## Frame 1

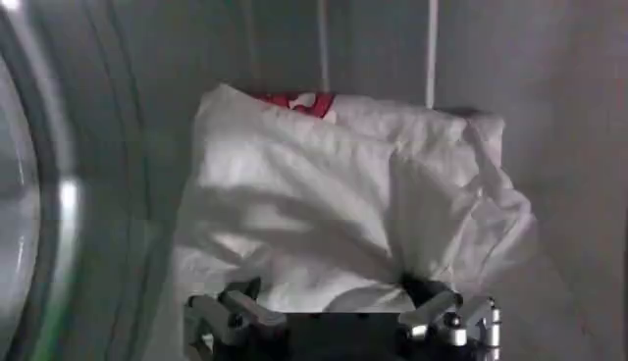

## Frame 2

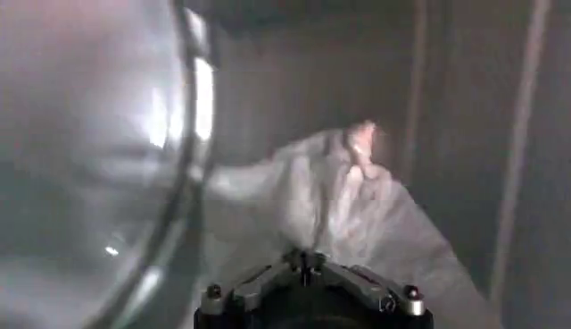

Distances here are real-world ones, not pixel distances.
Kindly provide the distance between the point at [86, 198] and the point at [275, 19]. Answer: The direct distance between the point at [86, 198] and the point at [275, 19] works out to 246 mm.
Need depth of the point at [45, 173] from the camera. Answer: The z-distance from the camera to the point at [45, 173] is 258 mm.
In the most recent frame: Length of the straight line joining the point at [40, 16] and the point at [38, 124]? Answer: The distance from the point at [40, 16] to the point at [38, 124] is 88 mm.
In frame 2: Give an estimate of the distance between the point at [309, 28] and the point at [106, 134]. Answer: The straight-line distance between the point at [309, 28] and the point at [106, 134] is 216 mm.
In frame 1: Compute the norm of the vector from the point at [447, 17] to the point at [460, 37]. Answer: The Euclidean distance from the point at [447, 17] to the point at [460, 37] measures 19 mm.
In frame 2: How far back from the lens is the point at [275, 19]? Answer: In camera coordinates, the point at [275, 19] has a depth of 277 mm.
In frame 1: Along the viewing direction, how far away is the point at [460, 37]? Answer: The estimated depth of the point at [460, 37] from the camera is 258 mm.
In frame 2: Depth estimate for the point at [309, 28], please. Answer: The point at [309, 28] has a depth from the camera of 276 mm.
